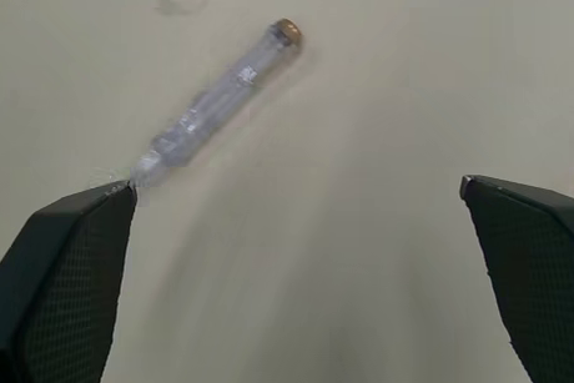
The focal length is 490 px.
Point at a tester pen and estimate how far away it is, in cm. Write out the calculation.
Position in the image: (221, 101)
Opposite edges: (201, 92), (229, 120)
Apparent size = √((229 - 201)² + (120 - 92)²) = 40 px
True size ≈ 1.6 cm
Depth = focal length × true size / apparent size = 490 × 1.6 / 40 = 19.6 cm
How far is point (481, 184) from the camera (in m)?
0.096
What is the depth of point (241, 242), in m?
0.173
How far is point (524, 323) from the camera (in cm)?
8.1
